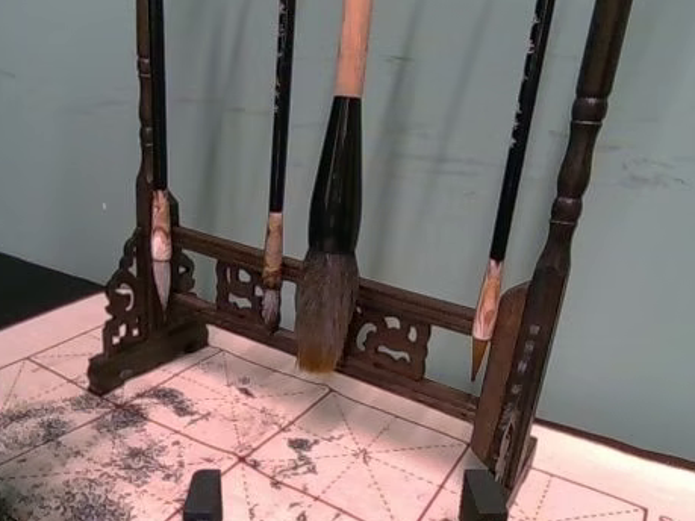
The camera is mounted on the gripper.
For this image, is the mat seen at x=315, y=449 less than 10 cm away from the camera?
No.

I want to know how far the mat seen at x=315, y=449 is from the spot at pixel x=162, y=129. (in centimeters) Roughly is fine. Leave out the unit.
21

Please compare the spot at pixel x=11, y=382 and the spot at pixel x=186, y=2 and say which is nearer to the camera.
spot at pixel x=11, y=382

what depth is the spot at pixel x=453, y=187 at
(in centimeters) Roughly is fine. Leave out the unit.
40

Tell me the distance from the viewpoint to the spot at pixel x=621, y=68. (in centimeters) Roughly is fine. Leave out the unit.
34

how far apart the spot at pixel x=11, y=382 and the spot at pixel x=621, y=68
(in centimeters) Roughly is fine. Leave out the unit.
42

What's the depth of the spot at pixel x=162, y=129 in this frame? (in centimeters) Roughly is fine. Leave out the unit.
36

For this image, determine the depth of the spot at pixel x=280, y=399. (in centimeters) Roughly is fine. Leave out the unit.
39

